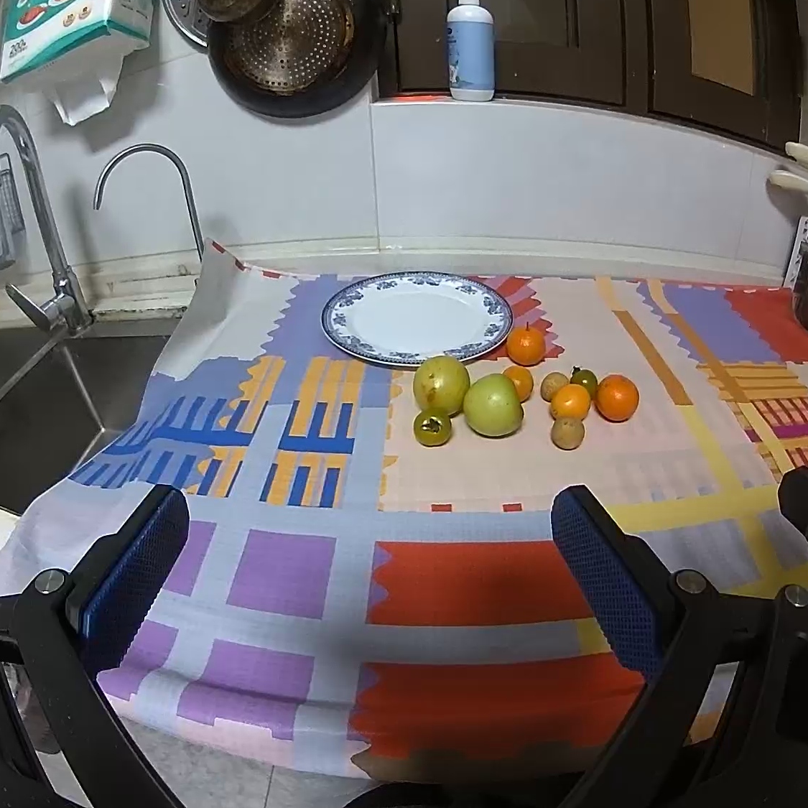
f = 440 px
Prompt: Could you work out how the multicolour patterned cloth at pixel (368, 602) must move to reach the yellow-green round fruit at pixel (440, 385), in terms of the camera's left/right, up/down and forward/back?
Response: Right by 0.057 meters / up by 0.125 meters / forward by 0.112 meters.

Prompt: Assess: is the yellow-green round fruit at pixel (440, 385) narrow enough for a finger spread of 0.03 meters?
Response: Nope.

